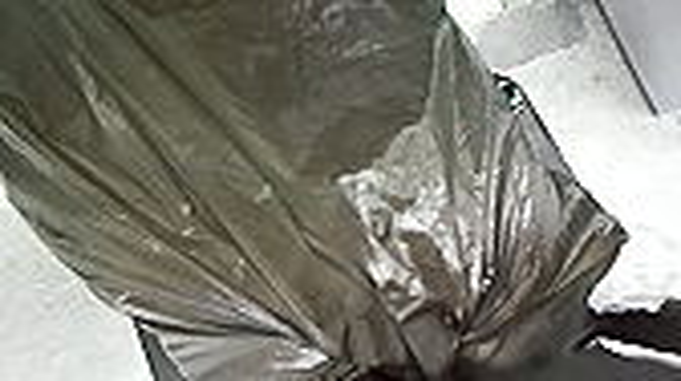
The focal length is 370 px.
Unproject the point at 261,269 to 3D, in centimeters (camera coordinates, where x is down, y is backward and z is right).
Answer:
(3.2, -15.1, -3.2)

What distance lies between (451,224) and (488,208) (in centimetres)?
1.8

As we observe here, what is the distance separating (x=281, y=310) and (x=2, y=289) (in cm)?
68.3

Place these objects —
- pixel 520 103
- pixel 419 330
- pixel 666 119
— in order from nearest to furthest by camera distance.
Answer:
1. pixel 419 330
2. pixel 520 103
3. pixel 666 119

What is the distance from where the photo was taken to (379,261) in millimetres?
139

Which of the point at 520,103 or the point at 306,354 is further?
the point at 520,103

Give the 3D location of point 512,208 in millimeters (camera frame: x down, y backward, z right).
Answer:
(7, -149, 70)

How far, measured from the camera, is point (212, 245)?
0.157m

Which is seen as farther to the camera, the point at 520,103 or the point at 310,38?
the point at 520,103

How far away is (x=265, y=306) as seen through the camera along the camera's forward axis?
153mm

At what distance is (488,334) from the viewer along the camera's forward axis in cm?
14.6

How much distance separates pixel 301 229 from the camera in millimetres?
145

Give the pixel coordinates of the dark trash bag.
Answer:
(229,204)

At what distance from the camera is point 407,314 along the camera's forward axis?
13.9 cm

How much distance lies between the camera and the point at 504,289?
14.8cm

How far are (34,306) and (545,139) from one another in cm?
89.7

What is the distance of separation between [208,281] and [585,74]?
44.81 inches

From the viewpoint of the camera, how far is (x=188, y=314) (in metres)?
0.168
